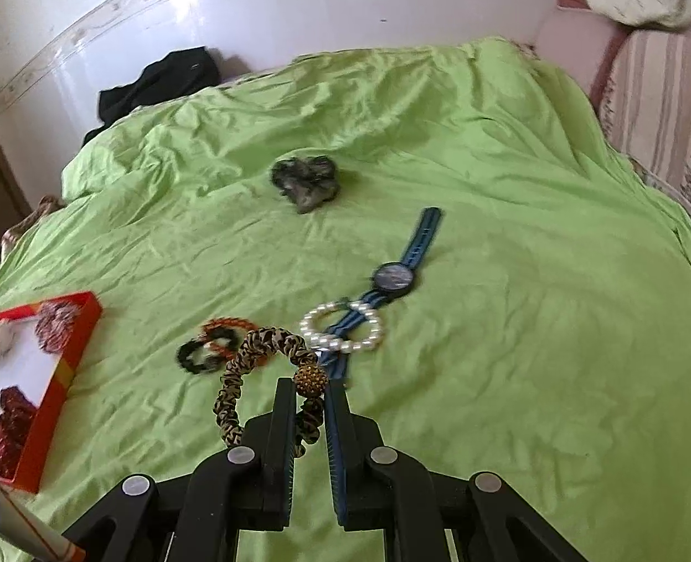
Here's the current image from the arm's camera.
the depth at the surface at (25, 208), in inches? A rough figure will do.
The z-distance from the camera to the surface at (25, 208) is 34 inches.
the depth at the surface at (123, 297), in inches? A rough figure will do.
Seen from the camera, the surface at (123, 297) lies at a depth of 14 inches.
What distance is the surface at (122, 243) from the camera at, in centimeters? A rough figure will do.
Seen from the camera, the surface at (122, 243) lies at a depth of 48 centimeters.
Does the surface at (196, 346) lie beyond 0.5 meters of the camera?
No.
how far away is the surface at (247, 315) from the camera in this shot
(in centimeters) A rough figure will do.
Relative to the camera, the surface at (247, 315) sits at a depth of 31 centimeters.
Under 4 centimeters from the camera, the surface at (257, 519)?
No.
